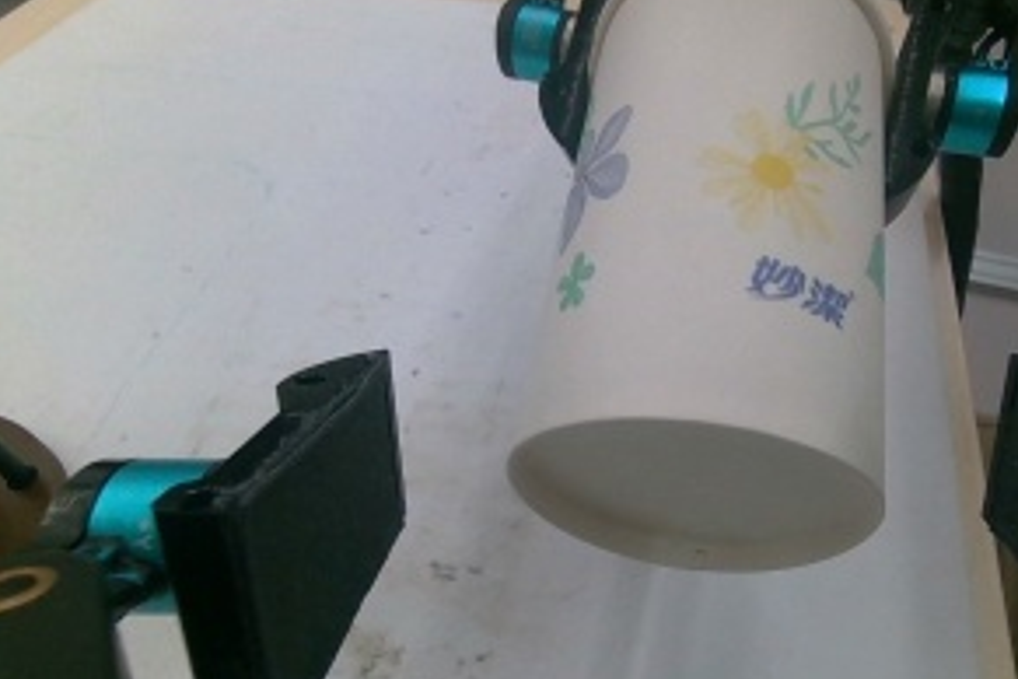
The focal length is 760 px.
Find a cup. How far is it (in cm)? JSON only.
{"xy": [708, 260], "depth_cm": 9.7}
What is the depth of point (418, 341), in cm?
29.5
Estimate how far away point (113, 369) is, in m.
0.28
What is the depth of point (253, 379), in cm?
28.1
